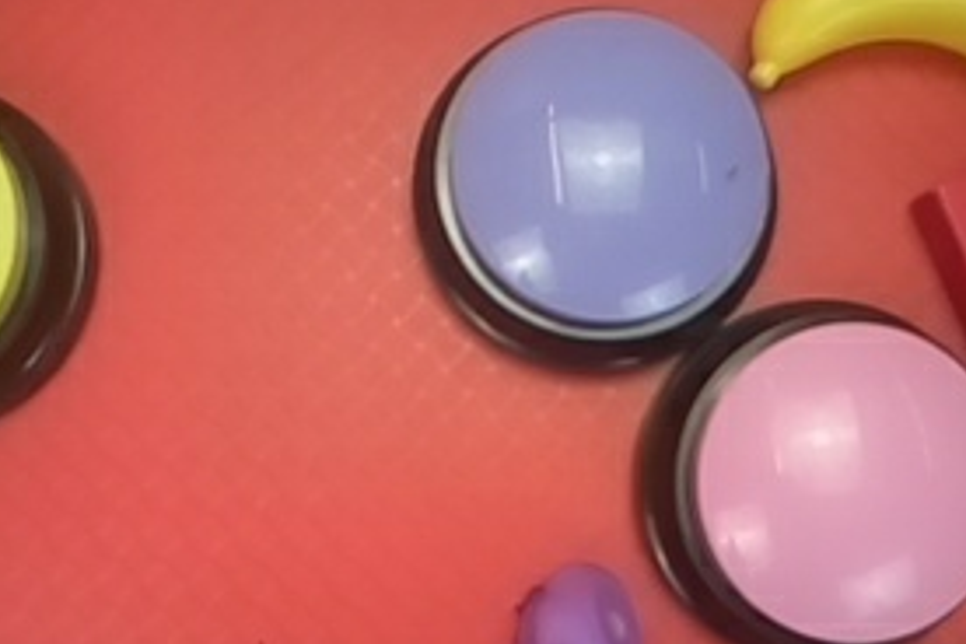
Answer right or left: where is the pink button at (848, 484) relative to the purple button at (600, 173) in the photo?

Right

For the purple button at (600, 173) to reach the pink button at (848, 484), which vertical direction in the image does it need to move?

Down

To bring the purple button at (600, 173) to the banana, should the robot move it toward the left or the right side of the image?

Right

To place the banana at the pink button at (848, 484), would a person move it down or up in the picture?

Down

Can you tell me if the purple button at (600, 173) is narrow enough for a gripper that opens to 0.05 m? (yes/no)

No

